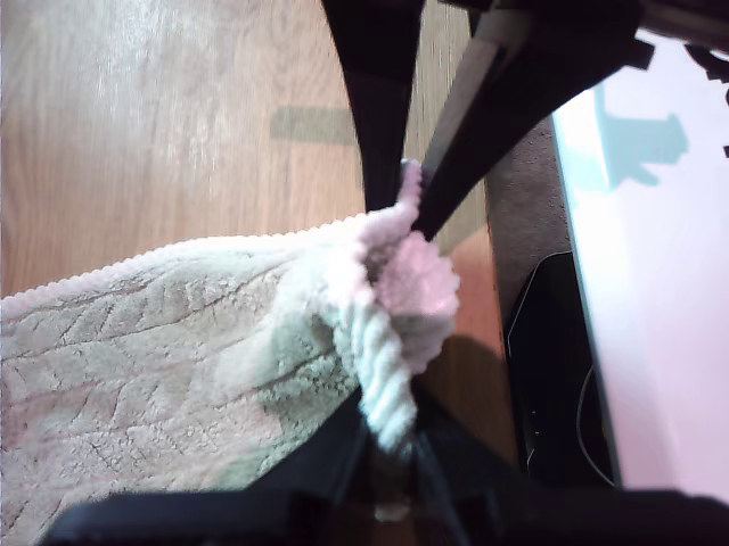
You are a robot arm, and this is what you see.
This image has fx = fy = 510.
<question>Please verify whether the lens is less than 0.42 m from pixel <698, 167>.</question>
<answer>yes</answer>
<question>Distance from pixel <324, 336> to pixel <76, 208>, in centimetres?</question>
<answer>roughly 17.8 cm</answer>
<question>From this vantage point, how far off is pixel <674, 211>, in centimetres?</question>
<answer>roughly 19.7 cm</answer>
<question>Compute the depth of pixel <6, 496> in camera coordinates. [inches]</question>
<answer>roughly 8.9 in</answer>
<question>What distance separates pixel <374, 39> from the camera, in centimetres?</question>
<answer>roughly 11.4 cm</answer>
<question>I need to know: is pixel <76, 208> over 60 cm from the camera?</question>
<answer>no</answer>
